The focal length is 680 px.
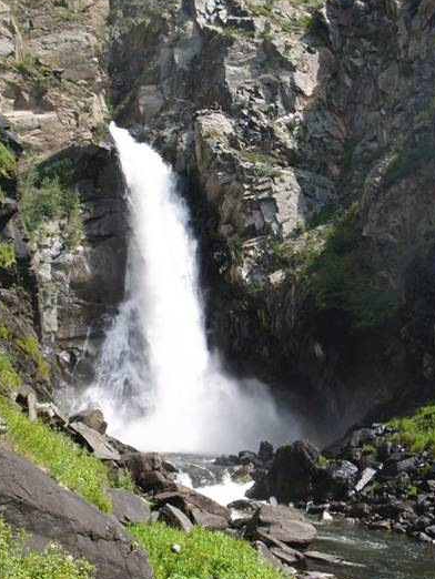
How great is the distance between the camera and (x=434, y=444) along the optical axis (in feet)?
79.8

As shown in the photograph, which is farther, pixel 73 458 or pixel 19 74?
pixel 19 74

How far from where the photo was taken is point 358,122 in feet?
161

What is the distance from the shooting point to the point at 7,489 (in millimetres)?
5462

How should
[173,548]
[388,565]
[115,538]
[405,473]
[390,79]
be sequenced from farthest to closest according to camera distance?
[390,79], [405,473], [388,565], [173,548], [115,538]

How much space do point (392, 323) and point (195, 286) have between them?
531 inches

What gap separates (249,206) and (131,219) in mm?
7749

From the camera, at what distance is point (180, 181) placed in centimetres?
4787

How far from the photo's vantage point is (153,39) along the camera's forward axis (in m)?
59.8

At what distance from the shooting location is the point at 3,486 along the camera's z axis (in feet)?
17.9

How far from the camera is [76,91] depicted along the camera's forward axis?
53518 mm

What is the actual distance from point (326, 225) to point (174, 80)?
2081cm

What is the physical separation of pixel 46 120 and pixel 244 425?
27.1 meters

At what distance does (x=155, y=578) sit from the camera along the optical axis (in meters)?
8.21

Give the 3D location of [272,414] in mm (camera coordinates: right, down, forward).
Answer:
(3257, 7410, 40119)

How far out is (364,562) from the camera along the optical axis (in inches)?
633

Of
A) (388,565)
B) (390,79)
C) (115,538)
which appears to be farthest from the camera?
(390,79)

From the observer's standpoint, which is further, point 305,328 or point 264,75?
point 264,75

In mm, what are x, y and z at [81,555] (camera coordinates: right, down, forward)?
(-1103, 2157, 5441)

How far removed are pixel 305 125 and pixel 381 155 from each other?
702 centimetres

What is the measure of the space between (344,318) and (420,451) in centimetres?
1452

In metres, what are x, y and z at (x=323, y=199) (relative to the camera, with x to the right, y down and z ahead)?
(7.09, -6.04, 45.70)

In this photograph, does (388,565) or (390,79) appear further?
(390,79)
